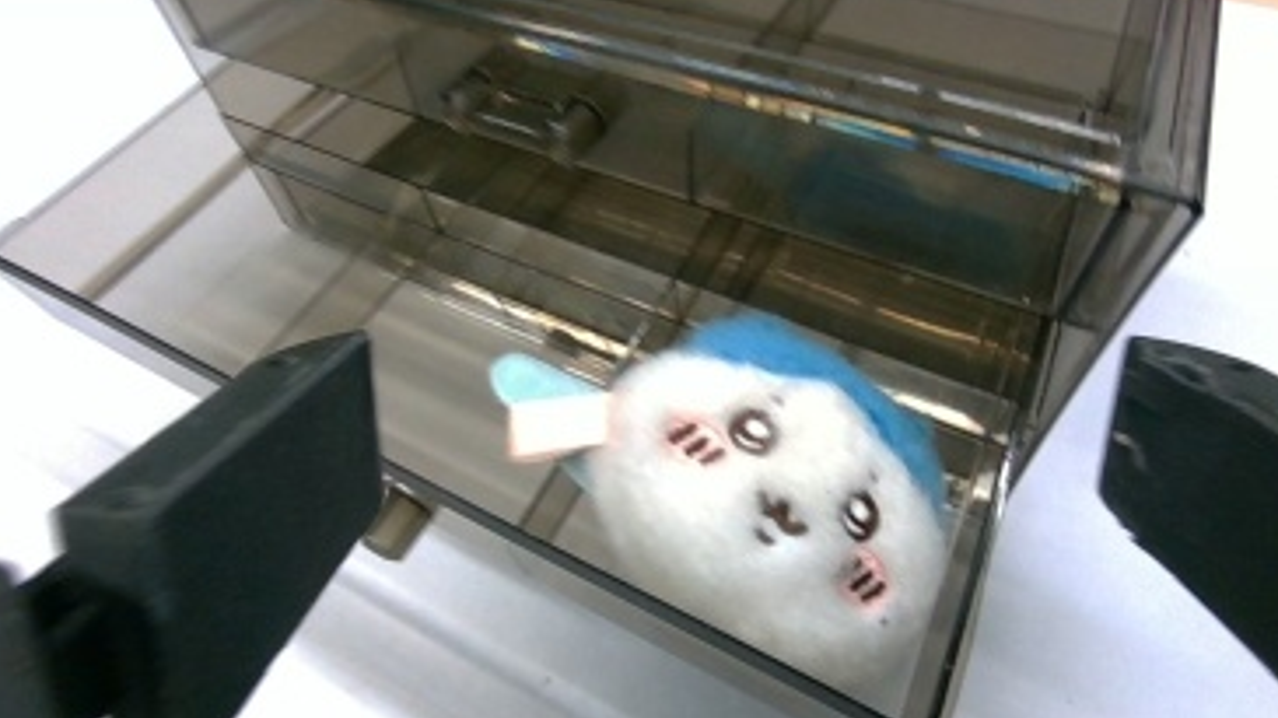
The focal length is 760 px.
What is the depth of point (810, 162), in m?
0.133
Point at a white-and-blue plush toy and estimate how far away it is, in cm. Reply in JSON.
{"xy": [758, 467], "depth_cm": 11.7}
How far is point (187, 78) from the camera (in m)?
0.323
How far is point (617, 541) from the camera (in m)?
0.122
